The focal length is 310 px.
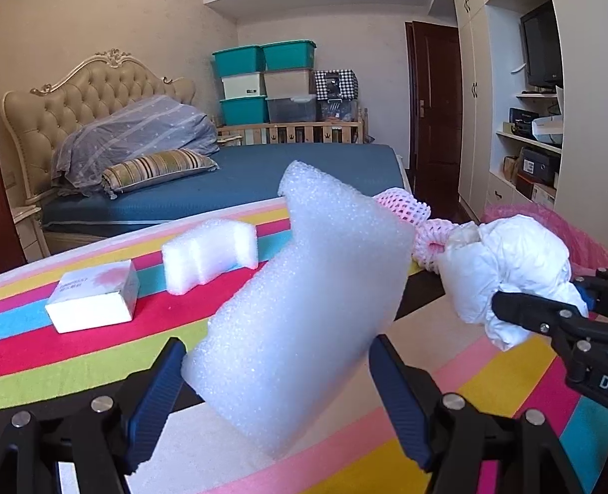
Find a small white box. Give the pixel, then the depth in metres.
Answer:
(93,292), 0.231 metres

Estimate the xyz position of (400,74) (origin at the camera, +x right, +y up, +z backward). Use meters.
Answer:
(1.297, 2.262, -3.436)

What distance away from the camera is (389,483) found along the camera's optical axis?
125 millimetres

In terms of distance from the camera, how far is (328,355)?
0.321ft

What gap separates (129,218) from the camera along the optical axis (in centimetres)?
116.1

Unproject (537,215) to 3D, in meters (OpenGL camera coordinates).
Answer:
(0.416, 0.062, -0.428)

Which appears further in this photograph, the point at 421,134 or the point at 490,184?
the point at 421,134

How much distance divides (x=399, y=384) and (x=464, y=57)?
10.218 ft

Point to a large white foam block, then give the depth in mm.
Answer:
(305, 305), 102 mm

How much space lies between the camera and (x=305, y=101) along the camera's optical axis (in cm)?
313.2

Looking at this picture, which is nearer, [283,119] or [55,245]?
[55,245]

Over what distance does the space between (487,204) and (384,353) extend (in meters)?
2.279

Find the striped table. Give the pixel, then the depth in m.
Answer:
[30,375], 0.170 m

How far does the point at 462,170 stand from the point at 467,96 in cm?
73.0

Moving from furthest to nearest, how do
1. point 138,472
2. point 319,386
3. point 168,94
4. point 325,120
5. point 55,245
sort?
point 325,120 → point 168,94 → point 55,245 → point 138,472 → point 319,386

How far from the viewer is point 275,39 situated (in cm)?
359.3

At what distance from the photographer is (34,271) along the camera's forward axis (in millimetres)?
339

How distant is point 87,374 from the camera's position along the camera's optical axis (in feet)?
0.607

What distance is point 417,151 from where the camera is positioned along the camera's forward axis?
3.651 meters

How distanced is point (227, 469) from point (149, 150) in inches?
75.10
